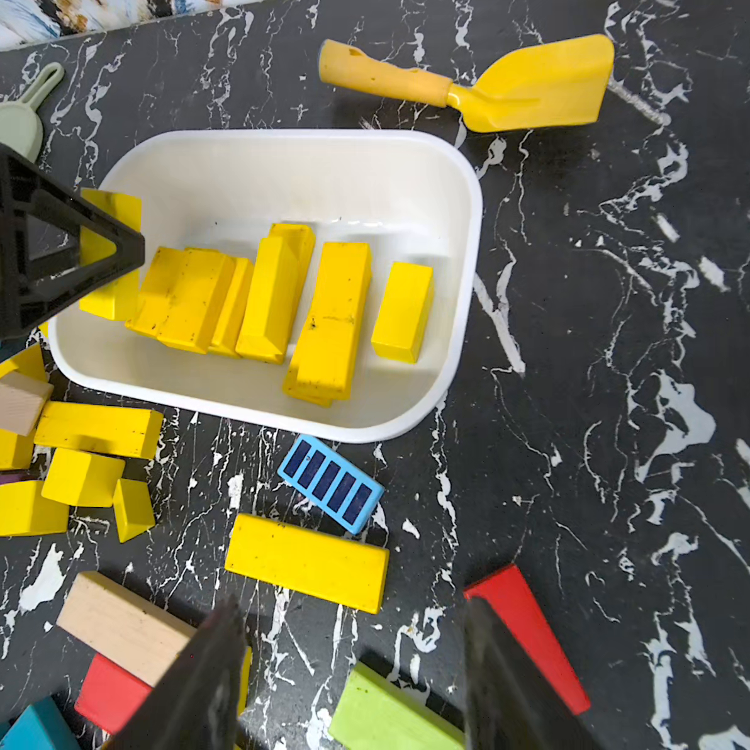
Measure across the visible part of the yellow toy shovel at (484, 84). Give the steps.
Actual size ≈ 17.5 cm
Opposite edges: (346, 87), (607, 82)
Size in pixels = √((607 - 346)² + (87 - 82)²) = 261 px
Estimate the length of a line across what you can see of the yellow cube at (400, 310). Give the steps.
Actual size ≈ 2.8 cm
Opposite edges: (381, 306), (428, 317)
Size in pixels = √((428 - 381)² + (317 - 306)²) = 48 px
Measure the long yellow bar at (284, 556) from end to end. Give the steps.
Actual size ≈ 9.1 cm
Opposite edges: (229, 543), (384, 582)
Size in pixels = √((384 - 229)² + (582 - 543)²) = 160 px
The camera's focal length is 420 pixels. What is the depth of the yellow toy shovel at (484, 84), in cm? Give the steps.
Distance from the camera = focal length × actual size / size in pixels = 420 × 17.5 / 261 = 28.2 cm
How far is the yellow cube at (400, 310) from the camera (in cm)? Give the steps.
Distance from the camera = focal length × actual size / size in pixels = 420 × 2.8 / 48 = 24.5 cm
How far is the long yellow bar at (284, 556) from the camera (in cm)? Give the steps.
Distance from the camera = focal length × actual size / size in pixels = 420 × 9.1 / 160 = 23.9 cm
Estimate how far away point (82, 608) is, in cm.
25.4
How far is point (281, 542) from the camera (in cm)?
23.8
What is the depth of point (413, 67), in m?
0.331
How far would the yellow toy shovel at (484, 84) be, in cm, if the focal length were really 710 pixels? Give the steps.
Distance from the camera = focal length × actual size / size in pixels = 710 × 17.5 / 261 = 47.6 cm
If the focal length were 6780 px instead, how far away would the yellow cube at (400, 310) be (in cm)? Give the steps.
Distance from the camera = focal length × actual size / size in pixels = 6780 × 2.8 / 48 = 395.5 cm
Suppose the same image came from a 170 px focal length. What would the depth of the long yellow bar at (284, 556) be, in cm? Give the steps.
Distance from the camera = focal length × actual size / size in pixels = 170 × 9.1 / 160 = 9.7 cm
